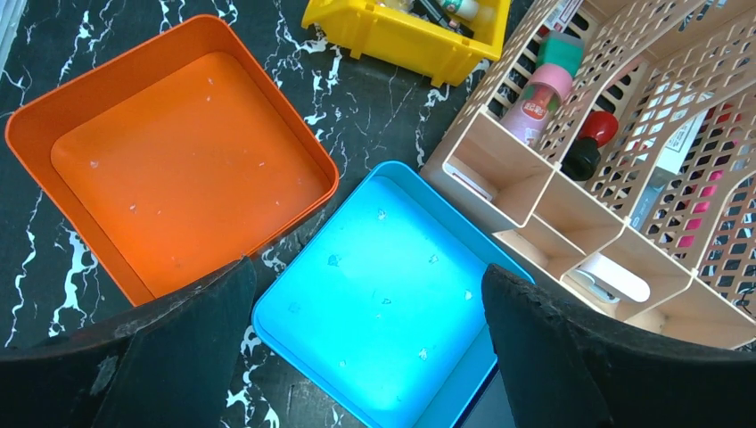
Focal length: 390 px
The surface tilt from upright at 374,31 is 5°.
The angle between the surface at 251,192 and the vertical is 89°.
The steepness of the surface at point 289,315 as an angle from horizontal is 1°.
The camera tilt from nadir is 15°.
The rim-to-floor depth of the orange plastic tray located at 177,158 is 5.0 cm.
